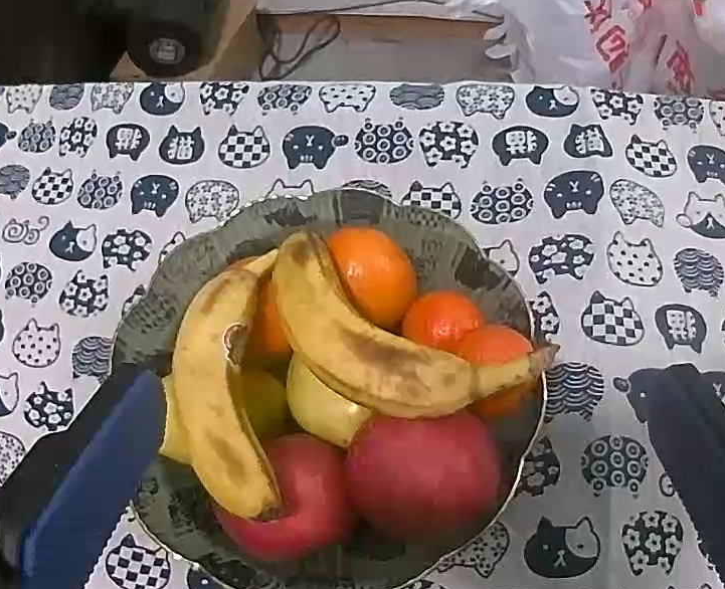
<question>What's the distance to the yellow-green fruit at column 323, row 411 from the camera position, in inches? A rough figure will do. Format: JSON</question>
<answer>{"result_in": 12}</answer>
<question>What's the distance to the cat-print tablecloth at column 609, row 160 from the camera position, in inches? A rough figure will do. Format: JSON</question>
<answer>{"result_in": 16}</answer>
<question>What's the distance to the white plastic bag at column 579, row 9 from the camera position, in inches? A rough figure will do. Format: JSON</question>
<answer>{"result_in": 28}</answer>
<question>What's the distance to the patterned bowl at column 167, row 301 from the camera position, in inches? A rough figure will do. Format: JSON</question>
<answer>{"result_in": 15}</answer>
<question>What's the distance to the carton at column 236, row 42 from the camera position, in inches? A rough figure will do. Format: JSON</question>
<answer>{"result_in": 36}</answer>
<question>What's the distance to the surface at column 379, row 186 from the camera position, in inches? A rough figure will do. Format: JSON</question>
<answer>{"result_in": 17}</answer>
